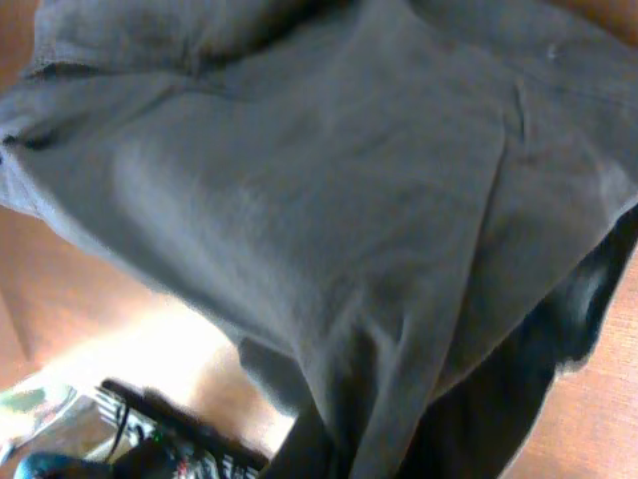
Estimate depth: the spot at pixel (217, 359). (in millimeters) 483 mm
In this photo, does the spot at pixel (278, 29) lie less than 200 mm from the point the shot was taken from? no
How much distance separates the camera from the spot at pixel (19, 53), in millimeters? 543 mm
